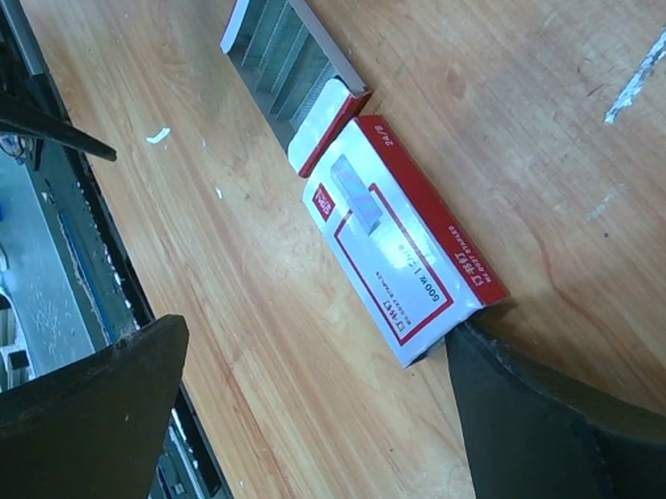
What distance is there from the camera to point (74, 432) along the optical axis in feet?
0.285

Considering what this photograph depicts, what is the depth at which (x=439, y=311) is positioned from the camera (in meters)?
0.139

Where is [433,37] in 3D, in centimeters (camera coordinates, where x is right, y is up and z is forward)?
(2.8, 5.8, 14.1)

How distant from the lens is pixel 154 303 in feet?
1.114

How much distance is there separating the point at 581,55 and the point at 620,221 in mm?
38

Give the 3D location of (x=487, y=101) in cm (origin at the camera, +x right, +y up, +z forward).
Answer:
(4.0, 3.8, 13.2)

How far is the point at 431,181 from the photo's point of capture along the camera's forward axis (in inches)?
5.89

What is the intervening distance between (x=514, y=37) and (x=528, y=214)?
0.043 m

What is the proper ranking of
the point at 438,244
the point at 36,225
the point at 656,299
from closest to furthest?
the point at 656,299
the point at 438,244
the point at 36,225

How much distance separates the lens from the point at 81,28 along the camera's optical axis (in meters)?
0.354

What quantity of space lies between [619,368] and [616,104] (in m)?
0.060

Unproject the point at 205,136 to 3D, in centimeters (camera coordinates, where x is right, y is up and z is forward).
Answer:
(-6.2, 5.4, 24.8)

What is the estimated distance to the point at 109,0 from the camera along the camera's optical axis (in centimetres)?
31.0

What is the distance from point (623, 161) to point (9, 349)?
0.997 m

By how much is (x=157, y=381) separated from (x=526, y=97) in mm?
115

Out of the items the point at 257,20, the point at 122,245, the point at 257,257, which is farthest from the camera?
the point at 122,245

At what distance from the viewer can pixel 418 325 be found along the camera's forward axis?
0.478 ft

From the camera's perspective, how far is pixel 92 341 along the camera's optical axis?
0.471 m

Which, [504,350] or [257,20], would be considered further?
[257,20]

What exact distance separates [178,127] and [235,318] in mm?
104

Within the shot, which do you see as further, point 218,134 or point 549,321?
point 218,134

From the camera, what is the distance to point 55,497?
0.081 m
